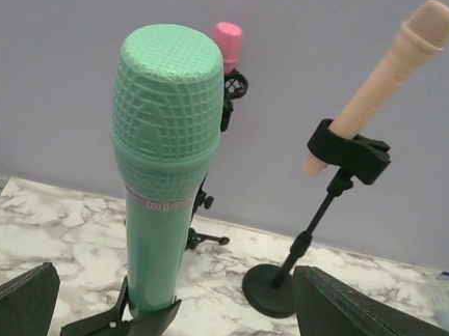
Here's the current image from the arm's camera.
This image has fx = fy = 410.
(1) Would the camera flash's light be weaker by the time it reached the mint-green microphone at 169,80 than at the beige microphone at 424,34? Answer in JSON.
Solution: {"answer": "no"}
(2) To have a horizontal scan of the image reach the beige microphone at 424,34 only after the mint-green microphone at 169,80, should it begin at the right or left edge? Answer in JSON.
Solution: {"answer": "left"}
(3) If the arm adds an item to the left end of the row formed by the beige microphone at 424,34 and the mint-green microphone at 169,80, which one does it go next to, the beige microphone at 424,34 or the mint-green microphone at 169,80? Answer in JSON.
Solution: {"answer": "the mint-green microphone"}
